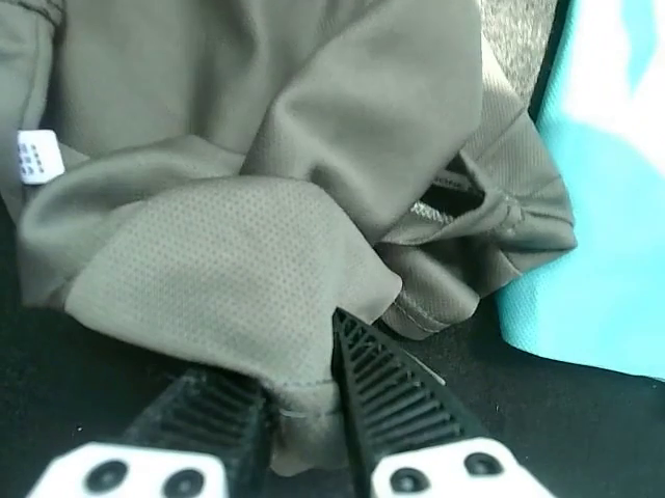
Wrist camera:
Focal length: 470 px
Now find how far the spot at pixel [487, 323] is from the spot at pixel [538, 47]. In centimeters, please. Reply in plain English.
The real-world distance between the spot at pixel [538, 47] and the spot at pixel [487, 323] is approximately 11.7cm.

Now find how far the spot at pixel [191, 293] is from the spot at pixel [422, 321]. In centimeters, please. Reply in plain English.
The real-world distance between the spot at pixel [422, 321] and the spot at pixel [191, 293] is approximately 10.1cm.

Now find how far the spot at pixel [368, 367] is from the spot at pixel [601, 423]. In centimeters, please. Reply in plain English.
The real-world distance between the spot at pixel [601, 423] and the spot at pixel [368, 367] is approximately 17.9cm.

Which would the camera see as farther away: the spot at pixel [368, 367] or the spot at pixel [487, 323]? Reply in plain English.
Ranking the spot at pixel [368, 367] and the spot at pixel [487, 323] by depth, the farther comes out as the spot at pixel [487, 323].

